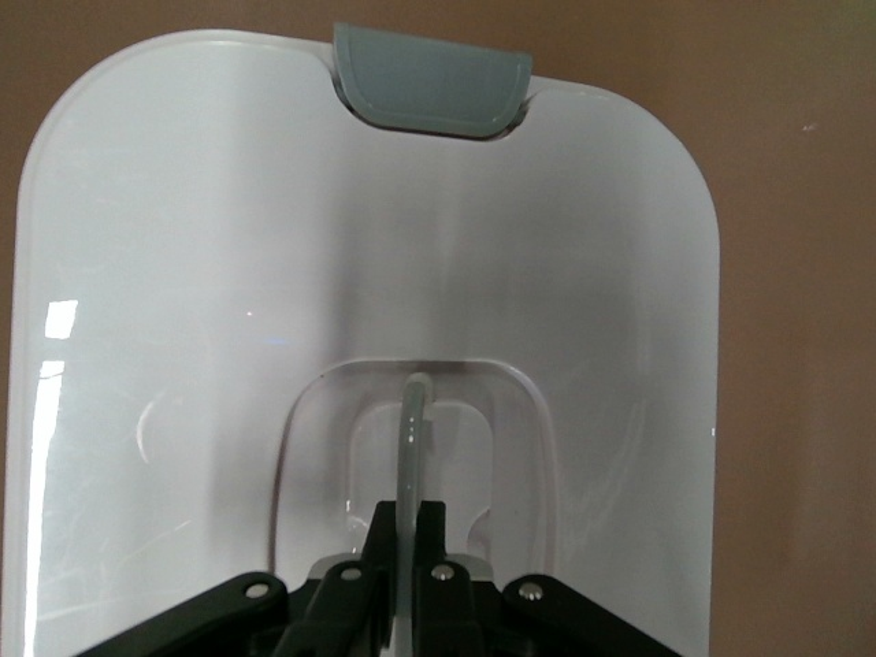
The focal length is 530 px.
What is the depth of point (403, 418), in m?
0.17
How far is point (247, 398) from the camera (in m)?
0.17
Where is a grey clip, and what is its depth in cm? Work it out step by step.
Location: (403, 82)
Endpoints: (339, 71), (521, 101)
Size in pixels = sqrt((521 - 339)**2 + (101 - 71)**2) = 184 px
Real size ~ 6.0 cm
Depth = focal length * real size / size in pixels = 530 * 6.0 / 184 = 17.3 cm
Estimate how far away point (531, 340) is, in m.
0.19
